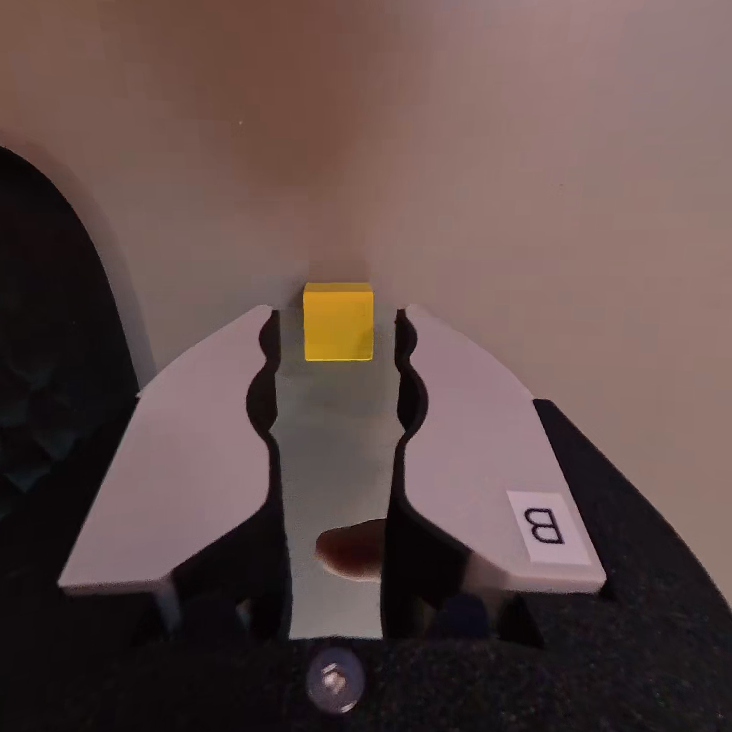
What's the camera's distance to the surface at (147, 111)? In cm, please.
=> about 13.4 cm
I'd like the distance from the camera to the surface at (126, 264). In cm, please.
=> about 14.7 cm
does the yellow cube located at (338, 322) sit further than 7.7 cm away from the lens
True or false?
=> true
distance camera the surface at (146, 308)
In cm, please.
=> about 15.1 cm
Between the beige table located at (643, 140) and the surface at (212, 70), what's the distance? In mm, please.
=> about 130 mm
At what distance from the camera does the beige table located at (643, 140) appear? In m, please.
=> about 0.149 m
